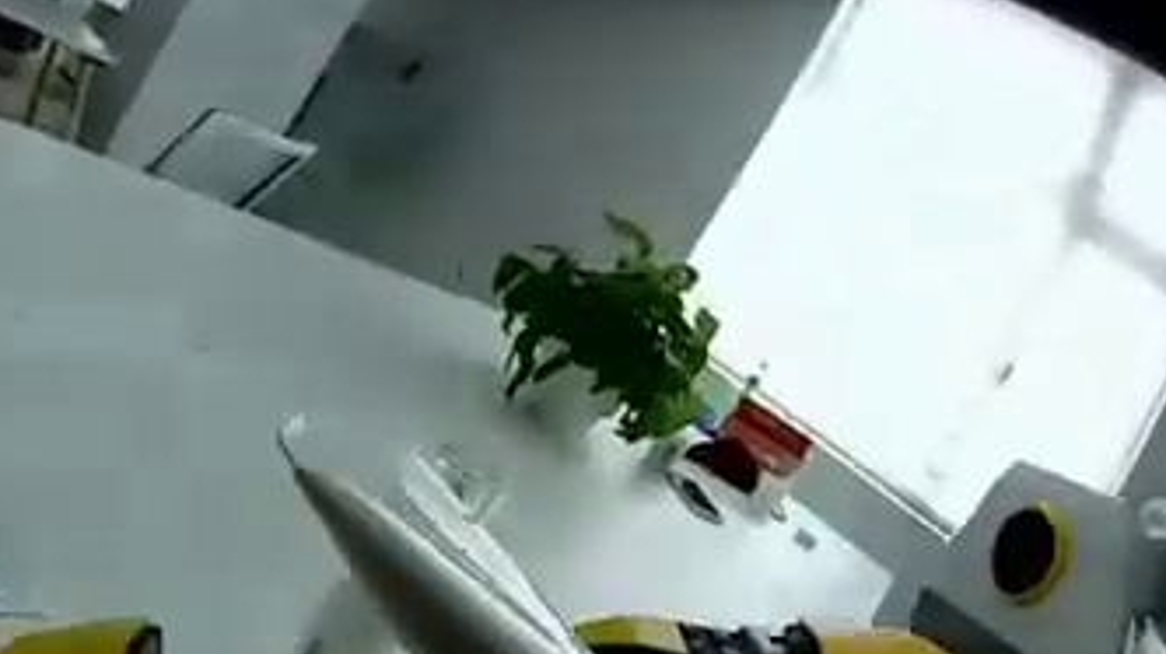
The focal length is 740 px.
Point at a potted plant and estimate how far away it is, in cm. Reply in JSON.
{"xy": [614, 333], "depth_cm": 108.0}
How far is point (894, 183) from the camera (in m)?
2.347
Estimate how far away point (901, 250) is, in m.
2.296
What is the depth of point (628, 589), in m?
0.735
